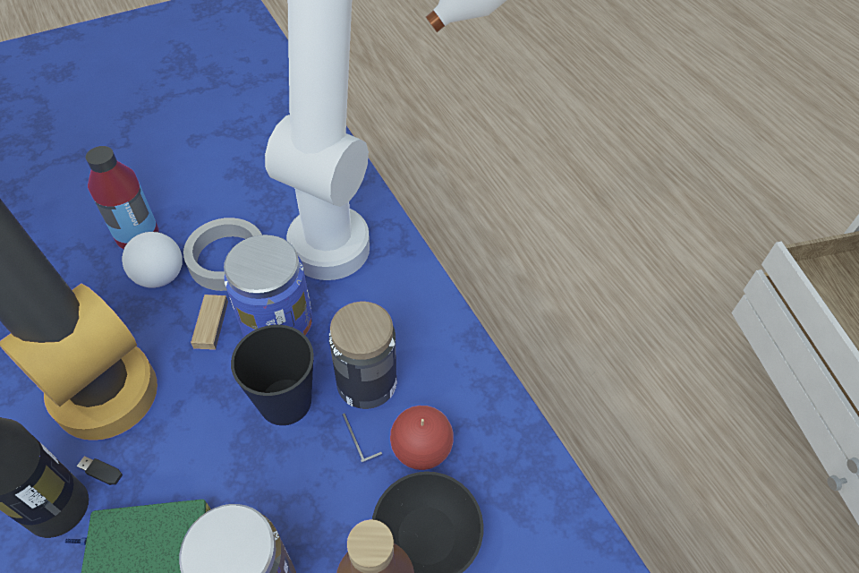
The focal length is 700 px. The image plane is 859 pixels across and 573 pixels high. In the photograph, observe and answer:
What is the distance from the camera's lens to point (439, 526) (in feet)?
2.254

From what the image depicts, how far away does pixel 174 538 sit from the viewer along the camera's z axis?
647mm

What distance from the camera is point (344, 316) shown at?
0.691m

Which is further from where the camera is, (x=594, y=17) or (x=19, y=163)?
(x=594, y=17)

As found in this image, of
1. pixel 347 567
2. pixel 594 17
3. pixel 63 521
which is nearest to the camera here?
pixel 347 567

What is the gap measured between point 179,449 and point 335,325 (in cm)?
22.0

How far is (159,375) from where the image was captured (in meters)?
0.782

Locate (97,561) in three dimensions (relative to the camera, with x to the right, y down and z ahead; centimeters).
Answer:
(-30.1, 24.9, 63.3)

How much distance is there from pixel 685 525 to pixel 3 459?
1.214 m

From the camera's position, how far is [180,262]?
83.6 cm

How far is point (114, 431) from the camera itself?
72.7 centimetres

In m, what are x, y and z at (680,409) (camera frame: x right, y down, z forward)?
(0.545, 0.267, 1.518)

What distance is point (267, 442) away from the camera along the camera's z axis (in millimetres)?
738

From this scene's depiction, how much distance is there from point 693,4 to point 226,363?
2.287 meters

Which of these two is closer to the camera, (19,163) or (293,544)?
(293,544)

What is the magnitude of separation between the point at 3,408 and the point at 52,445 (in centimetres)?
7.7

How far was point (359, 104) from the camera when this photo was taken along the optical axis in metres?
2.087
